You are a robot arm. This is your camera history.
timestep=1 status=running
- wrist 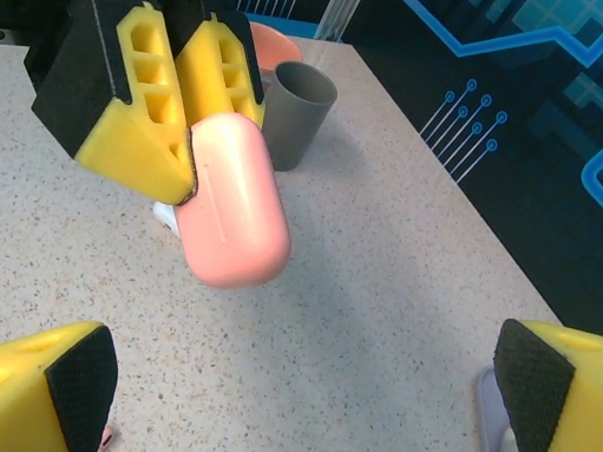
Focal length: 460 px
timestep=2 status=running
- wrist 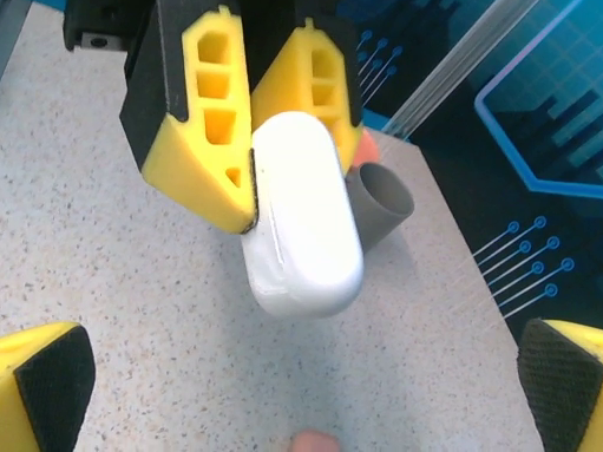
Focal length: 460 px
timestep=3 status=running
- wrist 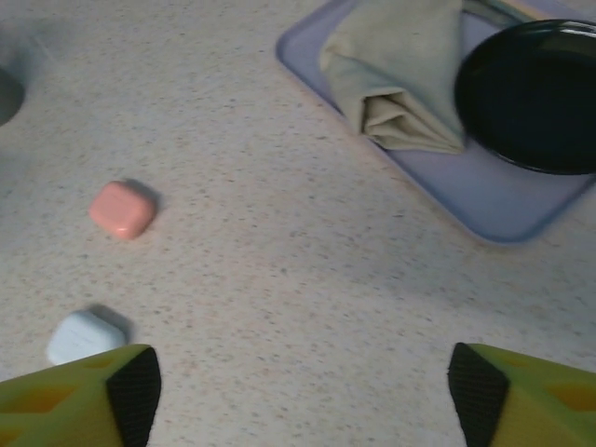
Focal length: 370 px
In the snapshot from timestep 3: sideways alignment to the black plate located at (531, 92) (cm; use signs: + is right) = 19
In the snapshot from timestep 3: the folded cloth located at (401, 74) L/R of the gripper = right
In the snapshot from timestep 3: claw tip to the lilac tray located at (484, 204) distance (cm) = 24
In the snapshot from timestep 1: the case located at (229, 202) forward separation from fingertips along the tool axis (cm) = 6
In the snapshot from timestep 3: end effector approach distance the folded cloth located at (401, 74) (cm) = 27
